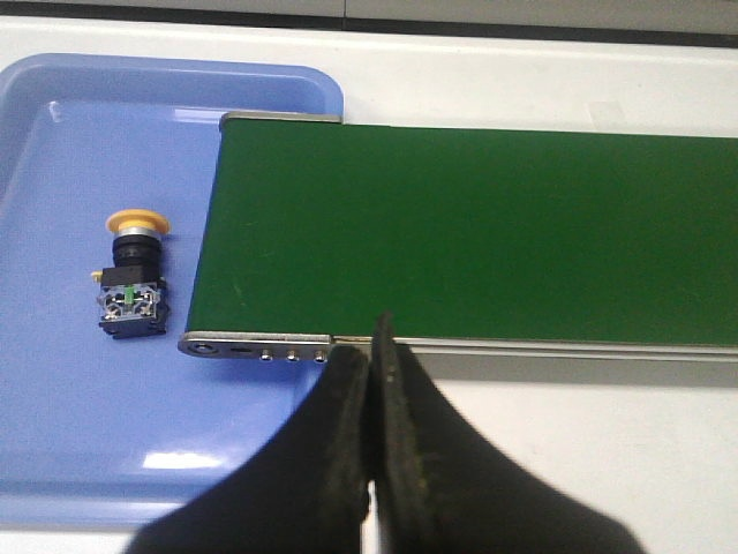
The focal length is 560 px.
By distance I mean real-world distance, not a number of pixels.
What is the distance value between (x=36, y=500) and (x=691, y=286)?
37.2cm

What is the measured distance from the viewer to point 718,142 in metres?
0.377

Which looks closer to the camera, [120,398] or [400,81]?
[120,398]

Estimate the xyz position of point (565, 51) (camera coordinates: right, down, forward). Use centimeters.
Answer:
(17.9, -18.3, 52.2)

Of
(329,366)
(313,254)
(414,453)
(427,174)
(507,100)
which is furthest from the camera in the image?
(507,100)

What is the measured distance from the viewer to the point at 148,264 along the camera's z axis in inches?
14.19

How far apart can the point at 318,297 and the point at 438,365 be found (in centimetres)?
10.1

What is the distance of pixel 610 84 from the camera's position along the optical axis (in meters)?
0.503

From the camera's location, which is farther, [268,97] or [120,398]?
[268,97]

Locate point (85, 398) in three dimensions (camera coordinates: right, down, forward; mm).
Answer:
(-169, 88, 339)

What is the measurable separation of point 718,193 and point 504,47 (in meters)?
0.242

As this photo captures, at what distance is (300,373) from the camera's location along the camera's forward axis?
1.132 feet

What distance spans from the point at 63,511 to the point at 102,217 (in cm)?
19.8

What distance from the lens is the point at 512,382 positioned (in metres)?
0.360

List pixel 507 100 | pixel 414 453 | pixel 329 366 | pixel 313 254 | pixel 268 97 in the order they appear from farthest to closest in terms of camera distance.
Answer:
1. pixel 507 100
2. pixel 268 97
3. pixel 313 254
4. pixel 329 366
5. pixel 414 453

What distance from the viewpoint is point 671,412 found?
0.354 m

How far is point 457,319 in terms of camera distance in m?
0.308

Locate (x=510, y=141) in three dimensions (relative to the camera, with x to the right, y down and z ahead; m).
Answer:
(0.092, -0.072, 0.371)

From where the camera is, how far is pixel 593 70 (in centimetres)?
51.0

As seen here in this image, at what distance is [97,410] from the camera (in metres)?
0.336

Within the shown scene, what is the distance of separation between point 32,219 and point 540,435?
0.370 m

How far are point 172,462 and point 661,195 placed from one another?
332mm

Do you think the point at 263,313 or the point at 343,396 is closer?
the point at 343,396
